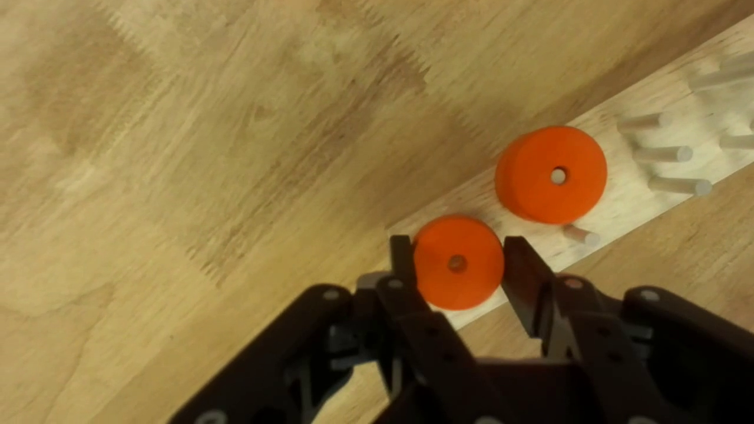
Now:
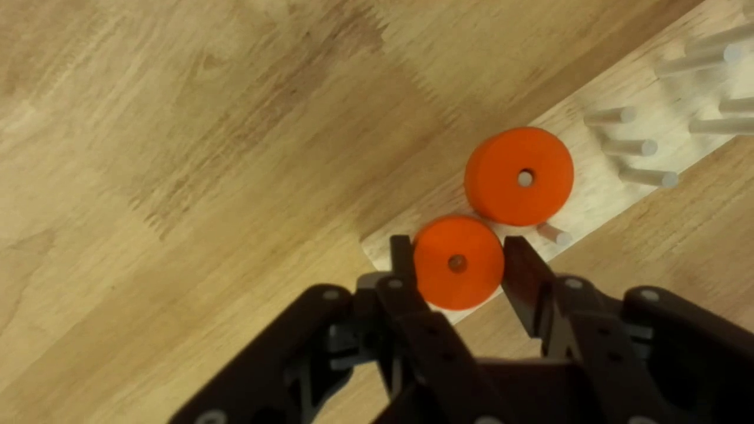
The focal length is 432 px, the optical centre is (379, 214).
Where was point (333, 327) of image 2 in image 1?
on the gripper
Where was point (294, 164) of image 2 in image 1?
[345, 206]
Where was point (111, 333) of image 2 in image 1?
[170, 382]
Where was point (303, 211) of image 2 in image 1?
[355, 251]
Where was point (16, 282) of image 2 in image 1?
[77, 337]
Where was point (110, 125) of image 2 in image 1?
[166, 178]
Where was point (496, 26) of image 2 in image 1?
[535, 62]
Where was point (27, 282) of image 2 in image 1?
[88, 336]
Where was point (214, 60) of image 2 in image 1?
[264, 111]
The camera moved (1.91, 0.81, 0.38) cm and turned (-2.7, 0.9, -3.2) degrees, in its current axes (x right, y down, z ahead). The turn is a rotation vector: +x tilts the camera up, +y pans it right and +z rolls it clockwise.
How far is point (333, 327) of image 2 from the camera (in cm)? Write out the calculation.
Same point in image 1: it moves with the camera, so can't triangulate
Estimated depth ~ 10.9 cm
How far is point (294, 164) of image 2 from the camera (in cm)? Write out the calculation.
Same point in image 1: (345, 206)
Lens distortion: small
With the camera's turn undone = (345, 206) rotated by (2.7, -0.9, 3.2) degrees = (339, 184)
Parallax in x = 339 - 294 = 45 px
Pixels from centre = 339 - 379 = -40 px
Depth = (focal length * move right - pixels from centre * move ahead) / parallax = (432 * 1.91 - (-40) * 0.38) / 45 = (825.12 - (-15.2)) / 45 = 840.32 / 45 = 18.7 cm
